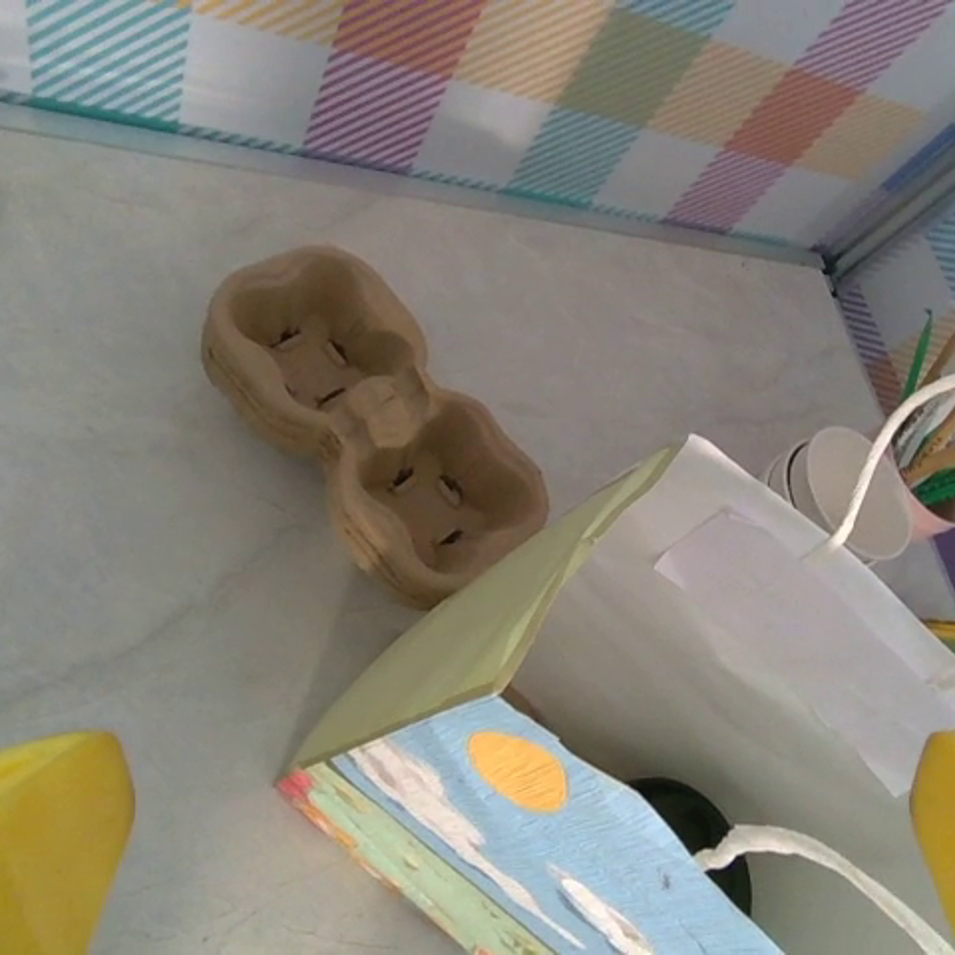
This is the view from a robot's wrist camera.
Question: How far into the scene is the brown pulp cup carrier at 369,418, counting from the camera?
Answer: 417 mm

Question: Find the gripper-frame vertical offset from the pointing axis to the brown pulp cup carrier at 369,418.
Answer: down by 81 mm

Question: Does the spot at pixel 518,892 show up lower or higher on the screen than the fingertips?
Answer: lower

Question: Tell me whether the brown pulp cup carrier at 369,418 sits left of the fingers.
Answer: yes

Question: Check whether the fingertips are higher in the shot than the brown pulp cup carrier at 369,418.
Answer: no

